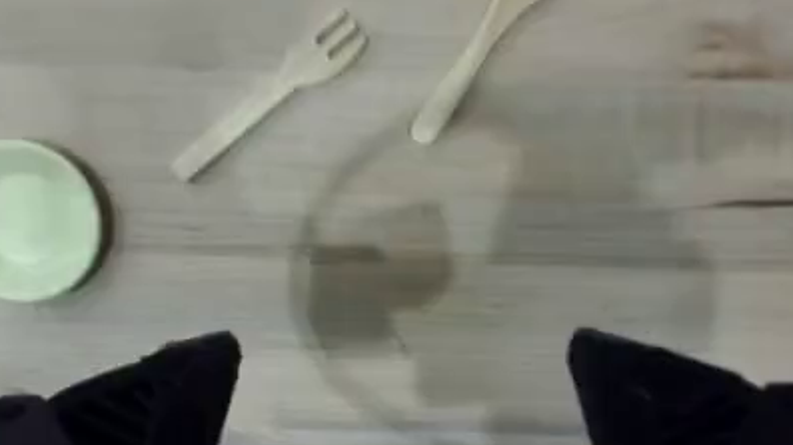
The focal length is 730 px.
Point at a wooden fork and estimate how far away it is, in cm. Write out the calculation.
Location: (324, 54)
Edge pixels: (176, 170), (358, 27)
Size in pixels = √((358 − 176)² + (170 − 27)²) = 231 px
Real size ≈ 11.1 cm
Distance from the camera = focal length × real size / size in pixels = 730 × 11.1 / 231 = 35.1 cm
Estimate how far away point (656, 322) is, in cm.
36.3
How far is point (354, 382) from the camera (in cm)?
37.4
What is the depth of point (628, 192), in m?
0.353
